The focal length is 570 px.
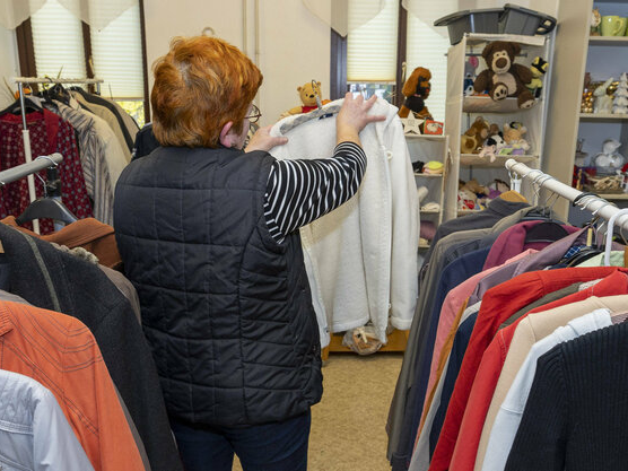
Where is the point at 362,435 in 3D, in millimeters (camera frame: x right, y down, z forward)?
(205, 872, 2506)

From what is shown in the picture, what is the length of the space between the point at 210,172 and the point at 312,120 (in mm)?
918

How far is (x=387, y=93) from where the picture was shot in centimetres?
410

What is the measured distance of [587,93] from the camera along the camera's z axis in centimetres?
353

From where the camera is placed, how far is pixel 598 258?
123 centimetres

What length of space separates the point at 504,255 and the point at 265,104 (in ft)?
9.18

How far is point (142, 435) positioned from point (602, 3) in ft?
12.3

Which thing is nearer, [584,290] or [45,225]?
[584,290]

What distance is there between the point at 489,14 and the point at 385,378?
208 cm

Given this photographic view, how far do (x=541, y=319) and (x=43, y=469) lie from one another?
0.79 metres

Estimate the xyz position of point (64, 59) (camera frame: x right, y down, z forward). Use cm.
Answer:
(-178, -126, 393)

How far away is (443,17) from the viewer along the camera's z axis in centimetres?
359

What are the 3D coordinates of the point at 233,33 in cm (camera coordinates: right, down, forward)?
(-55, -136, 380)

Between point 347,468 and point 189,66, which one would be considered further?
point 347,468

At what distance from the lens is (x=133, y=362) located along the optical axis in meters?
1.05

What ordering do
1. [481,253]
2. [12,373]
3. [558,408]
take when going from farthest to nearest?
[481,253] → [558,408] → [12,373]

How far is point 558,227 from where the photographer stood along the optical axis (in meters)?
1.47

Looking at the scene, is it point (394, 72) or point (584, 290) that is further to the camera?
point (394, 72)

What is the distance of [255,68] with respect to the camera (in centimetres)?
126

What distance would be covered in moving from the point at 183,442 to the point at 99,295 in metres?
0.53

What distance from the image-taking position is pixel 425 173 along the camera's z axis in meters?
3.47

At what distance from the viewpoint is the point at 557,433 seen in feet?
2.95

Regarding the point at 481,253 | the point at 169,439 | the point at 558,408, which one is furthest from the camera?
the point at 481,253
